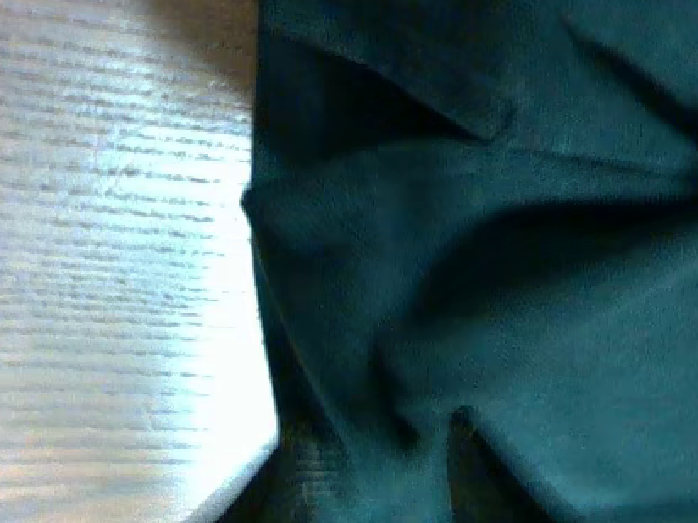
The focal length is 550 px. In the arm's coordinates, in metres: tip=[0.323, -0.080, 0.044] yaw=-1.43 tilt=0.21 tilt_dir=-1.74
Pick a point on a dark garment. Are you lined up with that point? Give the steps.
Dark garment: pixel (583, 198)
Where the gripper would land: (336, 269)
Gap right in the image ≈ 0.065 m
Gap up in the image ≈ 0.015 m
Image right, in the arm's axes = (cos(yaw), sin(yaw)) = (cos(-1.43), sin(-1.43)) = (0.140, -0.990)
Image up, in the arm's axes = (-sin(yaw), cos(yaw)) = (0.990, 0.140)
Move = gap right × image right + gap up × image up = 0.065 × (0.140, -0.990) + 0.015 × (0.990, 0.140) = (0.024, -0.062) m
Goal = tip + move = (0.323, -0.080) + (0.024, -0.062) = (0.347, -0.142) m
Length of the move = √(0.024² + (-0.062)²) = 0.066 m
Lined up (within 0.02 m)? 0.066 ≥ 0.02, so no
